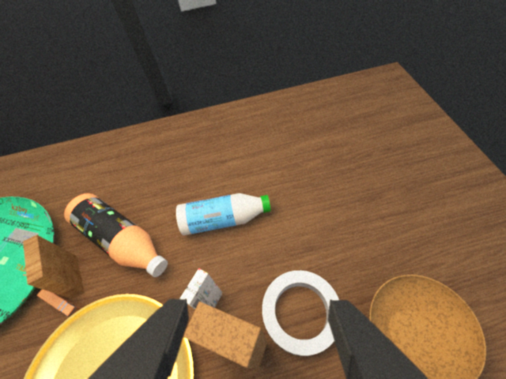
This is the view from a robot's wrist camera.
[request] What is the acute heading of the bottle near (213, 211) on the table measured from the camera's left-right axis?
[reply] 10 degrees
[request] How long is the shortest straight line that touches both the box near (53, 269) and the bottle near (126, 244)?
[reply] 1.3in
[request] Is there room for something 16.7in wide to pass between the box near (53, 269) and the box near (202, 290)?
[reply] nope
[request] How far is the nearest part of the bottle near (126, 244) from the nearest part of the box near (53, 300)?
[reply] 3.4in
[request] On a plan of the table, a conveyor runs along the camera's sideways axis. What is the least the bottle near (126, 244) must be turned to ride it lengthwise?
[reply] 34 degrees
